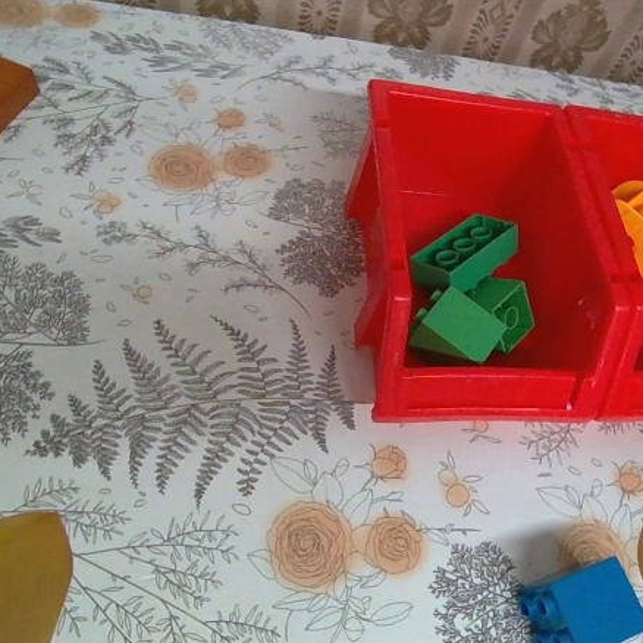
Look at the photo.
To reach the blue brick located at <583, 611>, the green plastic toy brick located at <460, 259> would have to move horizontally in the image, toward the right.
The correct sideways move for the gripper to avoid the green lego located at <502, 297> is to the left.
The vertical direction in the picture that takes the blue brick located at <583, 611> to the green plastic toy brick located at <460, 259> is up.
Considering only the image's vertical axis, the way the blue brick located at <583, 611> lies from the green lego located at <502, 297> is down.
